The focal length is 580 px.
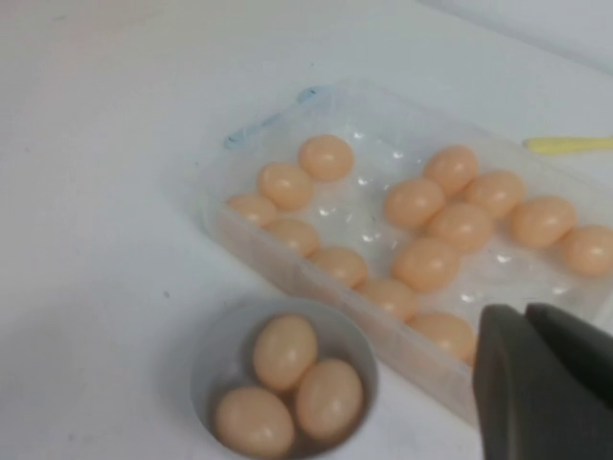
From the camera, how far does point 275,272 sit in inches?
18.35

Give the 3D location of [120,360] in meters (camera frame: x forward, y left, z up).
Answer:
(0.433, 0.133, -0.093)

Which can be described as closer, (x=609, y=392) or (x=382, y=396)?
(x=609, y=392)

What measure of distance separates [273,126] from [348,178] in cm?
8.9

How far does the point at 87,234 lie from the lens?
1.735 feet

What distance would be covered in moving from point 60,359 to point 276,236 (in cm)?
18.6

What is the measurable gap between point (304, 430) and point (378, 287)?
0.384 feet

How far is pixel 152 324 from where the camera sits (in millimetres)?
455

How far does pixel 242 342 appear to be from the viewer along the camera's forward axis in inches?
16.08

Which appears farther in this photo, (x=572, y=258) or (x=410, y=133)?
(x=410, y=133)

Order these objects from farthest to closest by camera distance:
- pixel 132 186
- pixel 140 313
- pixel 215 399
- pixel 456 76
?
pixel 456 76, pixel 132 186, pixel 140 313, pixel 215 399

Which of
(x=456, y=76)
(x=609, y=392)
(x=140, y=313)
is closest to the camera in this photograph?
(x=609, y=392)

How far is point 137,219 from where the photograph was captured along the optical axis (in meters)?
0.540

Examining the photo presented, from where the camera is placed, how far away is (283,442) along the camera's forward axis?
13.95 inches

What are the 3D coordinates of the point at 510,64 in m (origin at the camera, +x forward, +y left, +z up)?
(0.714, -0.258, 0.211)

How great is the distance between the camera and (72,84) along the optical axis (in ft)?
2.322

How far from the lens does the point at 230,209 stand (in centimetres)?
46.9

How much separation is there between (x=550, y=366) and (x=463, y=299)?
38.3cm

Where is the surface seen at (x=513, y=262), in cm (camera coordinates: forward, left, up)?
(48.1, -17.8, -2.1)

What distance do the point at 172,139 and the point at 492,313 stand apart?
55.7 centimetres

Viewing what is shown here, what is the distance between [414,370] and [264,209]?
0.181 meters

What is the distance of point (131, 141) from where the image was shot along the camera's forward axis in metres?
0.626

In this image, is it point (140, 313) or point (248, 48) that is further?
point (248, 48)
